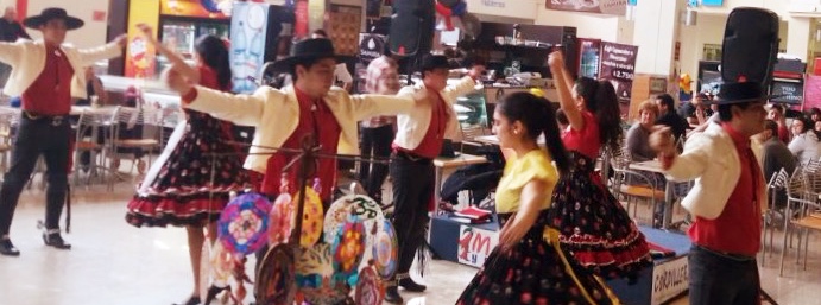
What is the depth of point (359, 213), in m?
4.21
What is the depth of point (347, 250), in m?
4.18
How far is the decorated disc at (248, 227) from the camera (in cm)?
414.5
